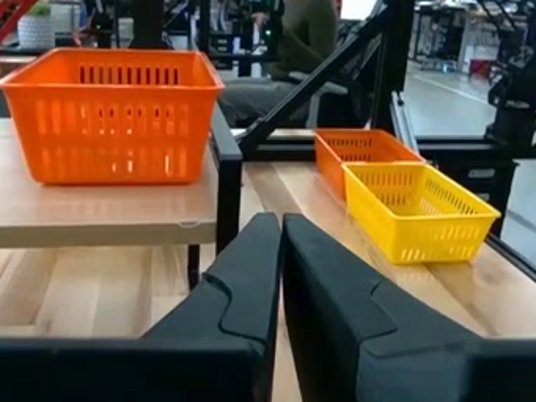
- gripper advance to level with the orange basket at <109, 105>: 6.1 inches
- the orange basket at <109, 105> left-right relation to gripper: left
